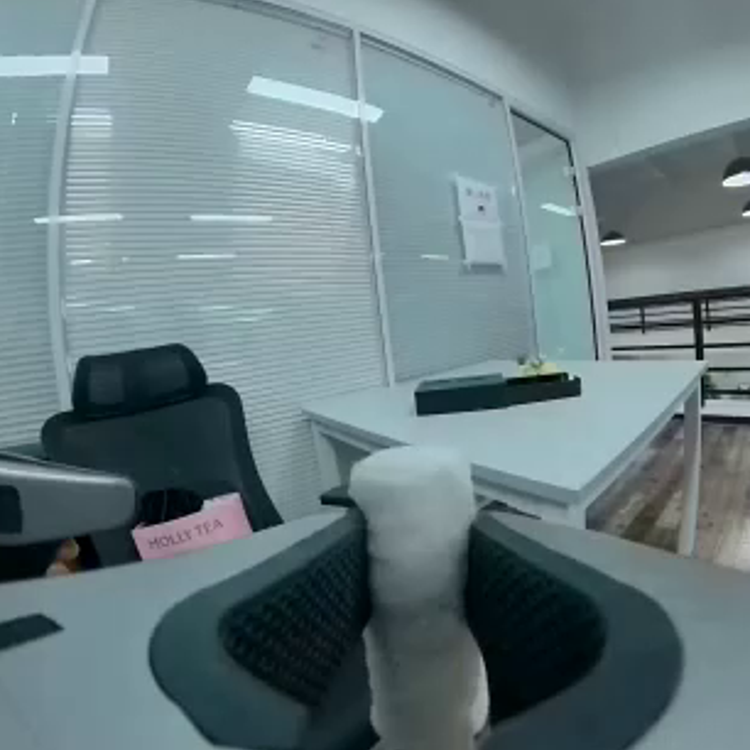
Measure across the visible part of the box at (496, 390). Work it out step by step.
Physical size ≈ 45.6 cm
Endpoints: (414, 399), (580, 382)
Size in pixels = √((580 - 414)² + (399 - 382)²) = 167 px
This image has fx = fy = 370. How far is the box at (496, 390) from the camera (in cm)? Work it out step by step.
Depth = focal length · physical size / size in pixels = 370 · 45.6 / 167 = 101.0 cm
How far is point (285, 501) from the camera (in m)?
1.221
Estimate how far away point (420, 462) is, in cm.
9.9
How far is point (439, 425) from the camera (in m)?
0.882
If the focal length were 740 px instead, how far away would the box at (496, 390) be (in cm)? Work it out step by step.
Depth = focal length · physical size / size in pixels = 740 · 45.6 / 167 = 202.1 cm
